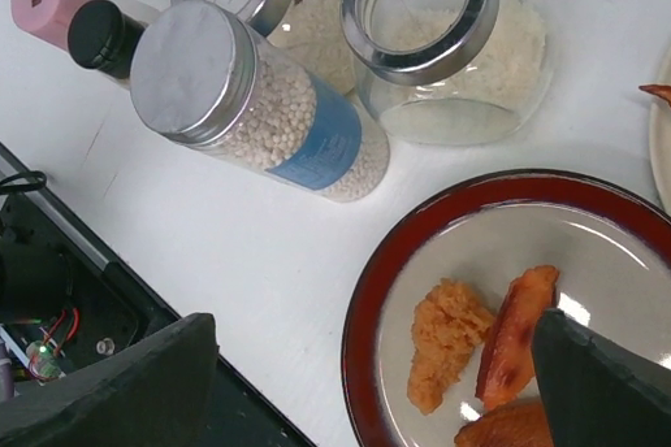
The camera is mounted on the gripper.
[request] In the camera view, which way is the jar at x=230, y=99 from the red-rimmed plate at x=514, y=220: left or right?
[reply] left
[request] To land on the red-rimmed plate at x=514, y=220, should the jar move up or down on screen?
[reply] down
